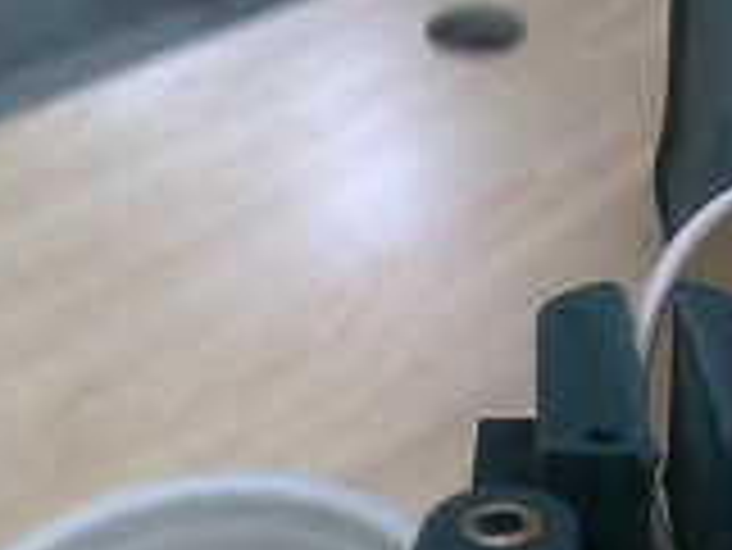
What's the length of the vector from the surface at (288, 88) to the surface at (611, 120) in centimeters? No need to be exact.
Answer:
14
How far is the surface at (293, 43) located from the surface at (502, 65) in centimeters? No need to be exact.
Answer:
10
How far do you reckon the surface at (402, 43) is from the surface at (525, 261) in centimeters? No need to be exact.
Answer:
17
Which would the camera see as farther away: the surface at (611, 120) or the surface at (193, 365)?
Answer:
surface at (611, 120)
